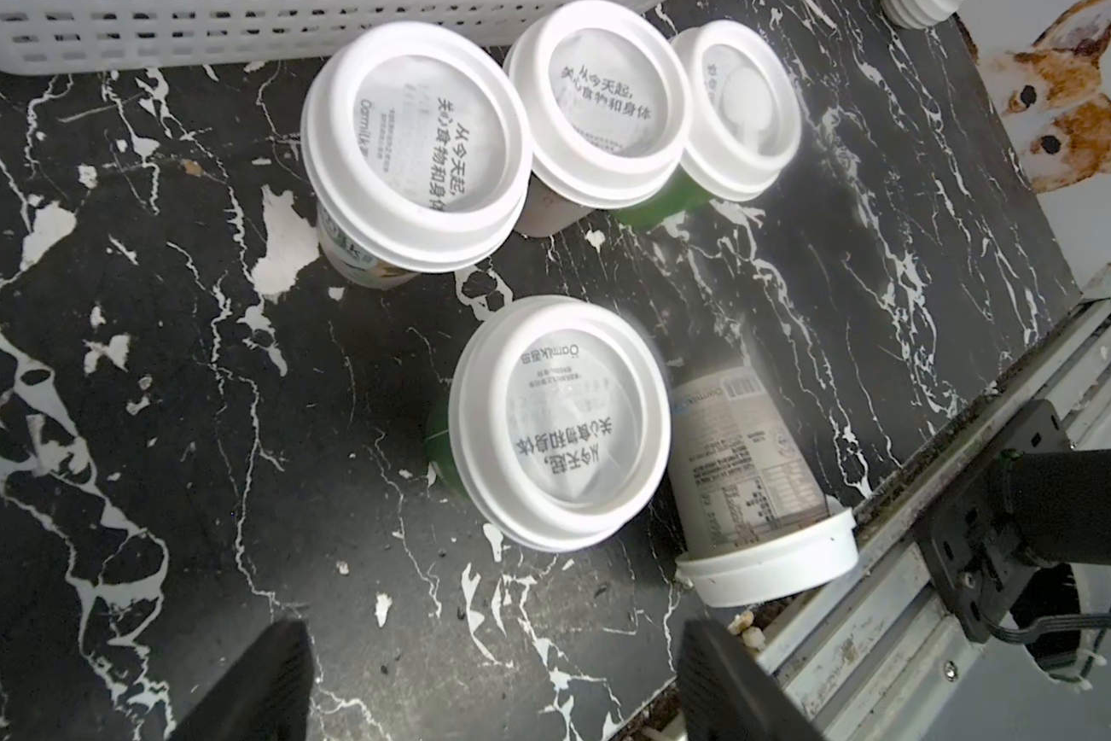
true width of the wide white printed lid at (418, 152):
7 cm.
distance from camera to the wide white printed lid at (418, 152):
18 cm.
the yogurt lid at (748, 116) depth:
25 cm.
